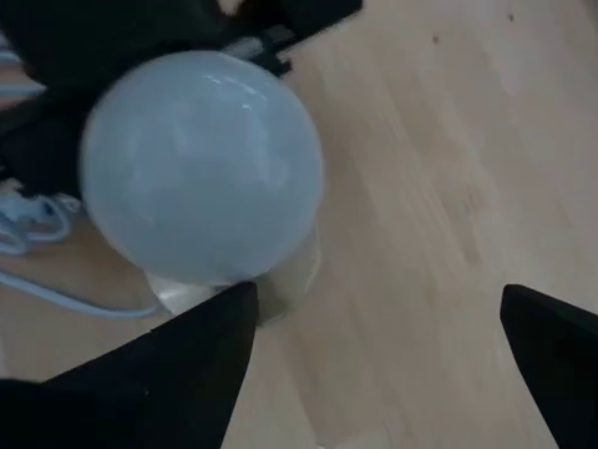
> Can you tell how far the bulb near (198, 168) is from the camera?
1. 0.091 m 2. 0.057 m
1. 0.091 m
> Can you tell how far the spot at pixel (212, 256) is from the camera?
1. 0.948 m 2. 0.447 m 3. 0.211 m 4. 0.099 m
4. 0.099 m
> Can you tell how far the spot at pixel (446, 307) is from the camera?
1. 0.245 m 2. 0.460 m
1. 0.245 m
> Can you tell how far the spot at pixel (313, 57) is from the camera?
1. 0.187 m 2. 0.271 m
2. 0.271 m
